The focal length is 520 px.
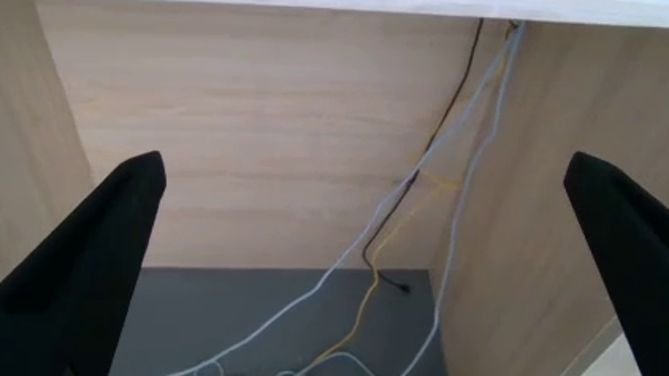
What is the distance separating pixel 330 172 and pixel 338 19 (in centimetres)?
32.3

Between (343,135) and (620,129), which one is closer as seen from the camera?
(620,129)

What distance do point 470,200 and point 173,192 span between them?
592mm

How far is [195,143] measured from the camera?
982 mm

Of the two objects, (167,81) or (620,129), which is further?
(167,81)

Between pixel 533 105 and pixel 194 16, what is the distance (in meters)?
0.53

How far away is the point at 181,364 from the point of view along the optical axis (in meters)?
1.10

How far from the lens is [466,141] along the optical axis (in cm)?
97.9

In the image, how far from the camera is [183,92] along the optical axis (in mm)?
902

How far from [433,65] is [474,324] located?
480mm

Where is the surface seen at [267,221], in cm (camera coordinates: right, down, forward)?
(-14.4, 7.3, 114.5)

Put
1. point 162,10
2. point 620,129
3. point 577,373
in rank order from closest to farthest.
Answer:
point 620,129 < point 577,373 < point 162,10

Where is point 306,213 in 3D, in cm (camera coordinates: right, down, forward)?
(-5.8, 5.5, 113.2)

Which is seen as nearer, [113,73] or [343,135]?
[113,73]

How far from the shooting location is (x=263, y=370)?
1107 millimetres

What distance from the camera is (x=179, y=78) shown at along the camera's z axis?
2.889ft

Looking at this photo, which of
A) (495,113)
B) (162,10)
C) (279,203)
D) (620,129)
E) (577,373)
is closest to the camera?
(620,129)

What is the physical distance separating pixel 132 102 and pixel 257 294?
1.725 ft

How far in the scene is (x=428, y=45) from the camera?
85.3 centimetres

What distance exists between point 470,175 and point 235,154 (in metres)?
0.45

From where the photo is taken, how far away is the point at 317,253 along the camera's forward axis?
123.0 centimetres

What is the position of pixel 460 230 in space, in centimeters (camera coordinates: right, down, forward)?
(25.3, 8.6, 105.6)

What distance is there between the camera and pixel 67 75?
87.0 cm
